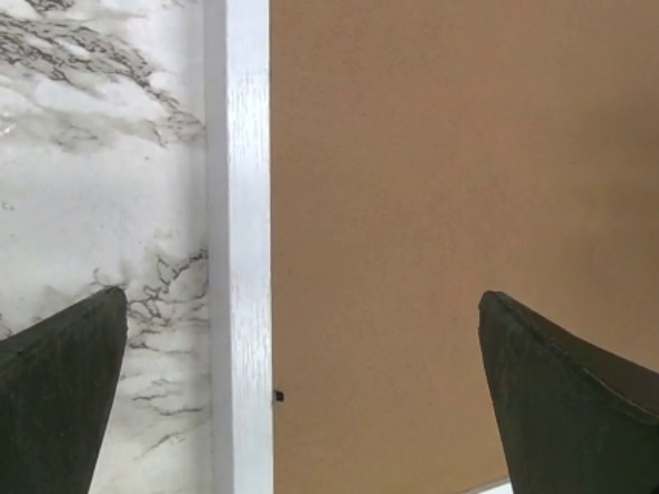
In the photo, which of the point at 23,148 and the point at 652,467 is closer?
the point at 652,467

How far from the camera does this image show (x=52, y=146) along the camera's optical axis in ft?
0.724

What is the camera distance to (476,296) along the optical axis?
305 mm

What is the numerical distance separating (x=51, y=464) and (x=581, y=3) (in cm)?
33.0

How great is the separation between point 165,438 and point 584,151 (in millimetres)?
262

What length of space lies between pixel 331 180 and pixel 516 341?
5.77 inches

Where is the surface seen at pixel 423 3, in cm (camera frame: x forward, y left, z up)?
(27.0, -4.3, 11.1)

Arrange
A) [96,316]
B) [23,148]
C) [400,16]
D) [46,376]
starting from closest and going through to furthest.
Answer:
[46,376], [96,316], [23,148], [400,16]

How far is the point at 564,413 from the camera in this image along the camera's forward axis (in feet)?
0.322

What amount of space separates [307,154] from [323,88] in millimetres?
28

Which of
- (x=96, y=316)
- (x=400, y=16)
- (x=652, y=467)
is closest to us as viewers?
(x=652, y=467)

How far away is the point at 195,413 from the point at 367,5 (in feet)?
0.625

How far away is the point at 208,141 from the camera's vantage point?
0.793 ft

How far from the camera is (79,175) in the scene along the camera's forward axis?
0.226 meters

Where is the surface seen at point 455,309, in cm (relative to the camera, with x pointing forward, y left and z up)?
(29.8, -6.2, -3.1)

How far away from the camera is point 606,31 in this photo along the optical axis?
332 mm

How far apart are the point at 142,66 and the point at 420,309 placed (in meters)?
0.163

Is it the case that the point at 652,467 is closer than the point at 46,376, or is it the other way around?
the point at 652,467

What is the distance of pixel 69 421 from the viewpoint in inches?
4.63

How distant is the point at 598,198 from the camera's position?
0.343 m

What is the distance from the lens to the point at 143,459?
25.1cm

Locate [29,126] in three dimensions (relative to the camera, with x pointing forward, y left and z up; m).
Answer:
(0.216, 0.109, 0.044)
